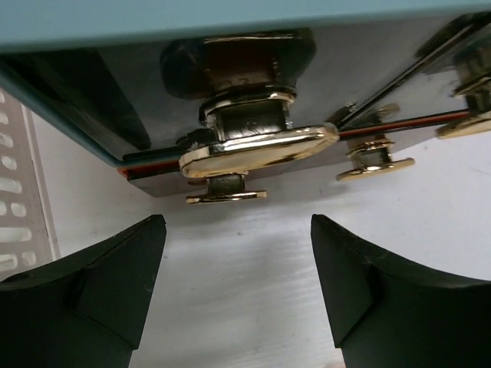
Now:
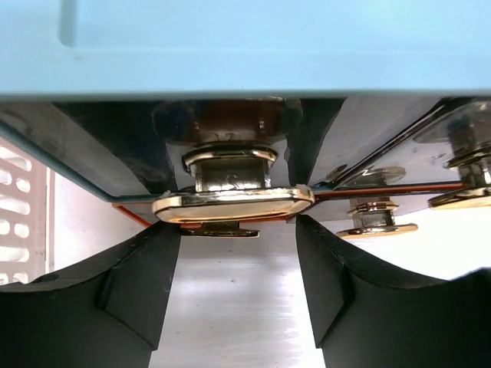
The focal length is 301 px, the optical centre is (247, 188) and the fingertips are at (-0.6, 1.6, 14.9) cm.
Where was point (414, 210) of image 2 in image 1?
[409, 145]
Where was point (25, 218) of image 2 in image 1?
[19, 197]
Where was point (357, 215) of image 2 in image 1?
[356, 155]
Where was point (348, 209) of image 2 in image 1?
[346, 151]
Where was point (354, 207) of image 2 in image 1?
[353, 148]
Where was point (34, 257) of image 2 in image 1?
[37, 235]
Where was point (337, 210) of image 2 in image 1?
[335, 154]
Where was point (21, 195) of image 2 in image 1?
[9, 173]
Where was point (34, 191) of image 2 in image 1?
[21, 167]
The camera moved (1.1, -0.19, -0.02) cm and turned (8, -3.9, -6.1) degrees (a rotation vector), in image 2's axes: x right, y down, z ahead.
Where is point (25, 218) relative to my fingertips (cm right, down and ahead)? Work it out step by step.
Same point in image 1: (19, 197)
Lens distortion: small
Without the rotation = (19, 197) rotated by (-8, 3.9, 6.1) degrees = (46, 216)
Parallax in x = 46 - 25 = 21 px
Pixels from centre = 46 - 247 = -201 px
Depth = (focal length × move right - pixels from centre × move ahead) / parallax = (301 × 1.1 - (-201) × (-0.02)) / 21 = (331.1 - 4.02) / 21 = 327.08 / 21 = 15.6 cm
Right of the camera ≈ -11.7 cm
Down from the camera ≈ 1.6 cm
From the fingertips = (right, down, depth) - fingertips = (-11.7, 1.6, 15.6) - (-0.6, 1.6, 14.9) = (-11.1, 0.0, 0.7) cm
Between the fingers? no
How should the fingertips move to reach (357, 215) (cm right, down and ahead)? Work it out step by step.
Same point in image 1: (356, 155)
Lens distortion: small
Without the rotation = (356, 155) rotated by (-8, 3.9, 6.1) degrees = (380, 210)
Parallax in x = 380 - 357 = 23 px
Pixels from centre = 380 - 247 = 133 px
Depth = (focal length × move right - pixels from centre × move ahead) / parallax = (301 × 1.1 - 133 × (-0.02)) / 23 = (331.1 - (-2.66)) / 23 = 333.76 / 23 = 14.5 cm
Right of the camera = (x - centre x) × depth / focal length = (357 - 247) × 14.5 / 301 = 5.3 cm
Down from the camera = (y - centre y) × depth / focal length = (215 - 188) × 14.5 / 301 = 1.3 cm
From the fingertips = (right, down, depth) - fingertips = (5.3, 1.3, 14.5) - (-0.6, 1.6, 14.9) = (5.9, -0.3, -0.4) cm
Between the fingers? no
